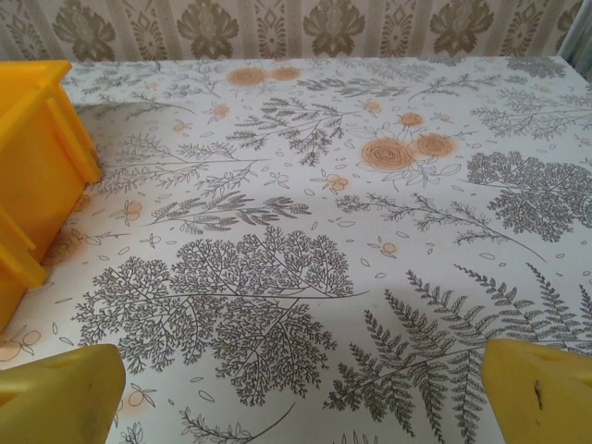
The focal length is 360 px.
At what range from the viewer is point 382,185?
26.2 centimetres

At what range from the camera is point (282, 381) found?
0.173 m

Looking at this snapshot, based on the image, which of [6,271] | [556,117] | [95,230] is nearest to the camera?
[6,271]

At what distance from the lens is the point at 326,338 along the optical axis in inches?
7.37

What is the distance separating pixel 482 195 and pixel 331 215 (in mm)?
109

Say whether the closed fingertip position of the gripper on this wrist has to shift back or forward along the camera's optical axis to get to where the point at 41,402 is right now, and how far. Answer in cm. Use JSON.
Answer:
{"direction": "back", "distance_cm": 2.7}

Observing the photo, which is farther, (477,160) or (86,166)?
(477,160)

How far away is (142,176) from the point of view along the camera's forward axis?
0.900ft

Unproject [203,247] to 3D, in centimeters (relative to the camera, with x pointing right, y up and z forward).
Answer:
(-6.0, -1.6, 22.8)

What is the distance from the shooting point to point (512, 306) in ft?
0.643

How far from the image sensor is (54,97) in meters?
0.217

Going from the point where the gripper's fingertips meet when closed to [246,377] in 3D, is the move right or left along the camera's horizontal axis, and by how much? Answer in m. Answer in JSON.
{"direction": "left", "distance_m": 0.027}

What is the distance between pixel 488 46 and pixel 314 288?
0.385 m

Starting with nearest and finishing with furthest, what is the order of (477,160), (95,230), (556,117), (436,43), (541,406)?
1. (541,406)
2. (95,230)
3. (477,160)
4. (556,117)
5. (436,43)

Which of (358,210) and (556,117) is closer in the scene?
(358,210)

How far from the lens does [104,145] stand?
0.302 metres

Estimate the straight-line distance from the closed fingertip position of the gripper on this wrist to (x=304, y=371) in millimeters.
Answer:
91

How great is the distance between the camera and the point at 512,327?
18.8cm

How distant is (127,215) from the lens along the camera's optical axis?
9.76 inches

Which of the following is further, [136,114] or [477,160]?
[136,114]

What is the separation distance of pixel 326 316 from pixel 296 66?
0.958ft

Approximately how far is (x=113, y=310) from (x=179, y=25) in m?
0.337

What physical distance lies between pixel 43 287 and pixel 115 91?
23.1 cm

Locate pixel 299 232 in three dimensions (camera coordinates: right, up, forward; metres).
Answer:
(0.000, -0.007, 0.234)

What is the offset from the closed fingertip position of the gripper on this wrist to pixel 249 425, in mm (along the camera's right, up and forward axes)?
(-23, -56, 67)

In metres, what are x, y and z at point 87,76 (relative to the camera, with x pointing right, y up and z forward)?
(-0.227, 0.156, 0.384)

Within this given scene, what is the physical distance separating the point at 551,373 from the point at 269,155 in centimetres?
24.2
